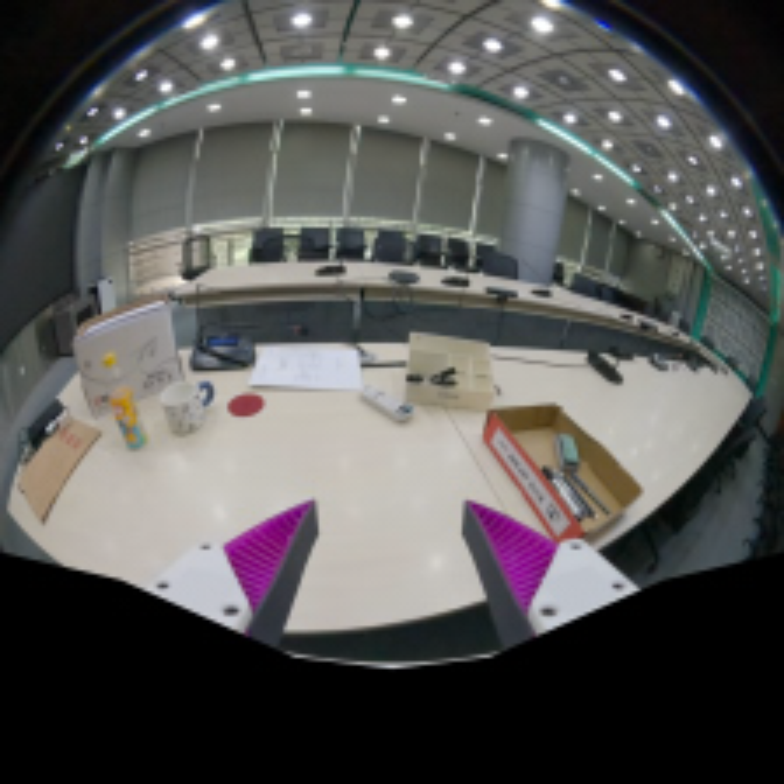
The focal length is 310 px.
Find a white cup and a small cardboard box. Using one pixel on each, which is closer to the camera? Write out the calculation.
White cup: at (187, 404), depth ≈ 51.7 cm
Small cardboard box: at (428, 355), depth ≈ 78.4 cm
Depths: 51.7 < 78.4
Answer: white cup
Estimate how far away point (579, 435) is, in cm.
62.2
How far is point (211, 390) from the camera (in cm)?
61.2
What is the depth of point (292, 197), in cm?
416.7
